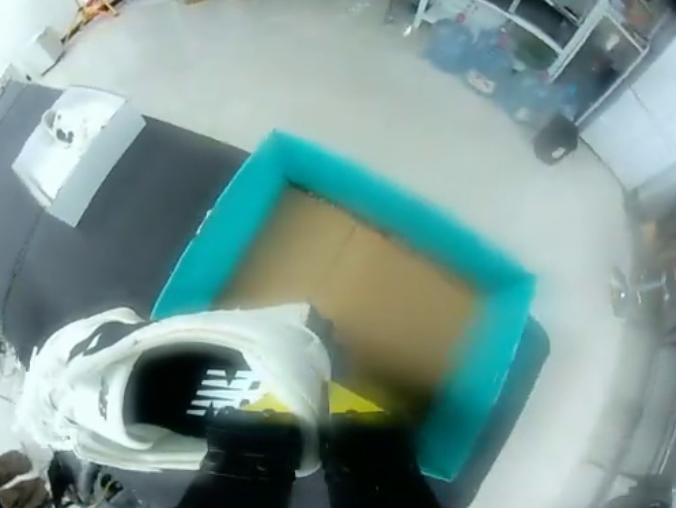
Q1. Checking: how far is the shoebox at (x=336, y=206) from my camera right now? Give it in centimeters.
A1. ~46.8 cm.

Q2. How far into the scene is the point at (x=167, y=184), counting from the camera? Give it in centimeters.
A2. ~47.6 cm.

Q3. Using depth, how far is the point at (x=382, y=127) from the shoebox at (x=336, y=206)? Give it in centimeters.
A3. ~123.4 cm.

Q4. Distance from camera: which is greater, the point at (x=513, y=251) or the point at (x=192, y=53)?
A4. The point at (x=192, y=53).

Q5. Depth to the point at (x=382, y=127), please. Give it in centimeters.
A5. ~149.4 cm.

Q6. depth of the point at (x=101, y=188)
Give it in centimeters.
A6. ~46.6 cm.

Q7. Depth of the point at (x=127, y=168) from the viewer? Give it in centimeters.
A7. ~48.2 cm.

